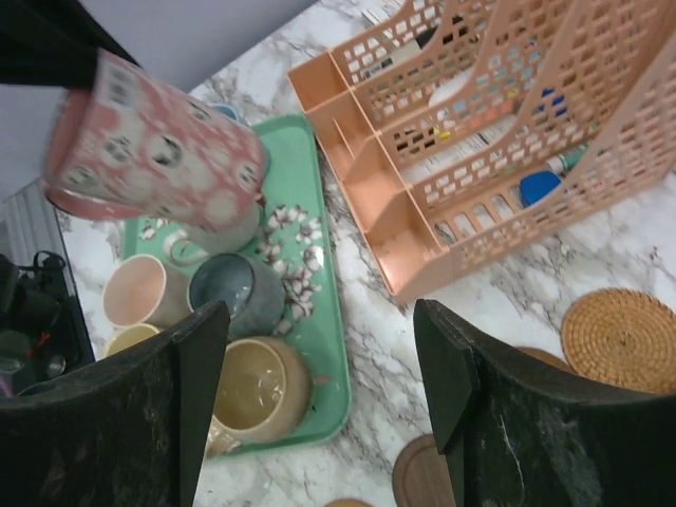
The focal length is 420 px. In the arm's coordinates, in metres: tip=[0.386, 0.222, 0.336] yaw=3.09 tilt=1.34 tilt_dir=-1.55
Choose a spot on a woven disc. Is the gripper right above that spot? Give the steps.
Woven disc: pixel (618, 332)
Spot straight below the gripper: (413, 401)
Error right in the image: about 0.202 m
Error up in the image: about 0.053 m
Image right, in the arm's axes = (cos(yaw), sin(yaw)) = (cos(3.09), sin(3.09)) = (-0.999, 0.052)
Image up, in the arm's axes = (-sin(yaw), cos(yaw)) = (-0.052, -0.999)
Move = error right * image right + error up * image up = 0.202 * (-0.999, 0.052) + 0.053 * (-0.052, -0.999) = (-0.205, -0.042) m
Target = tip + move = (0.386, 0.222) + (-0.205, -0.042) = (0.181, 0.180) m
Length of the move = sqrt((-0.205)^2 + (-0.042)^2) = 0.209 m
Lined up (within 0.02 m)? 0.209 >= 0.02, so no
